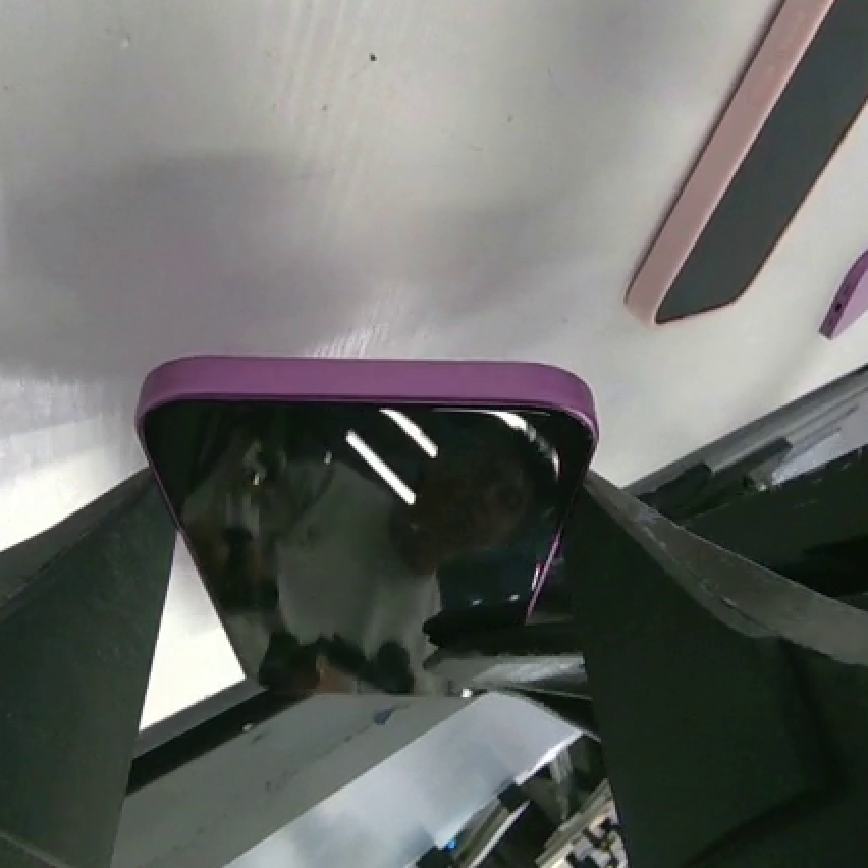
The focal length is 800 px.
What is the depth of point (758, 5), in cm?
21.0
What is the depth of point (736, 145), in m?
0.23
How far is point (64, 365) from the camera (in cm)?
14.0
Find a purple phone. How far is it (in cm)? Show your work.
Pixel: (357, 500)
Edge pixels: (178, 524), (559, 531)
Size in the image = √((559 − 178)² + (531 − 524)²) = 381 px
Actual size ≈ 6.7 cm
Depth = focal length × actual size ÷ size in the image = 800 × 6.7 ÷ 381 = 14.1 cm
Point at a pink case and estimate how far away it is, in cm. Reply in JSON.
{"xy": [805, 1], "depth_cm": 21.2}
